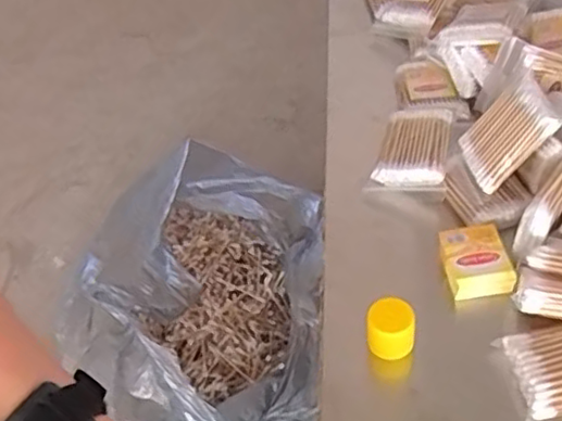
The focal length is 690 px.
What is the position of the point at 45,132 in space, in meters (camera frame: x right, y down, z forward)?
(-0.495, -0.163, 1.450)

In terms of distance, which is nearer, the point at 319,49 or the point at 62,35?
the point at 319,49

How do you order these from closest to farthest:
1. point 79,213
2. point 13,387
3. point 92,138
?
point 13,387 < point 79,213 < point 92,138

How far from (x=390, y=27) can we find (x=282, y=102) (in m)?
0.72

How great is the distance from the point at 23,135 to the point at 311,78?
622 millimetres

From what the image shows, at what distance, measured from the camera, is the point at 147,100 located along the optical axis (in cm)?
147.7

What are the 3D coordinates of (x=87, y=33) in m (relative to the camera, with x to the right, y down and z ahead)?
(-0.485, -0.446, 1.731)

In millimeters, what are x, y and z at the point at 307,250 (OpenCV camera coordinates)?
(36, 55, 949)

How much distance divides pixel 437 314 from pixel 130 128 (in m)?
1.06

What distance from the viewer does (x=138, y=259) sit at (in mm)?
842

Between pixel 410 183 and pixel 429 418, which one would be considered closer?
pixel 429 418

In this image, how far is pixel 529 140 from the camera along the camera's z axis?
47.9cm

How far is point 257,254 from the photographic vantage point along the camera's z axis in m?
0.95

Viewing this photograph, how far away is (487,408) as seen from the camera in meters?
0.42

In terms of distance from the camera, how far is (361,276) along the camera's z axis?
48.7 cm

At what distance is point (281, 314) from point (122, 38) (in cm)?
100.3

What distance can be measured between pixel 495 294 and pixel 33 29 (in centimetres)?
162.5

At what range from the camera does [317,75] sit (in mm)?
1396

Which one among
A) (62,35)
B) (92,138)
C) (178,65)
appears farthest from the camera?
(62,35)

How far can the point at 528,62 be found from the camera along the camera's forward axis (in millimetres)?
522

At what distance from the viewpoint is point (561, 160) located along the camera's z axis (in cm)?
47.9

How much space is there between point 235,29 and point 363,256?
127.6 centimetres

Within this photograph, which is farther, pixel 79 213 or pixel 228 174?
pixel 79 213
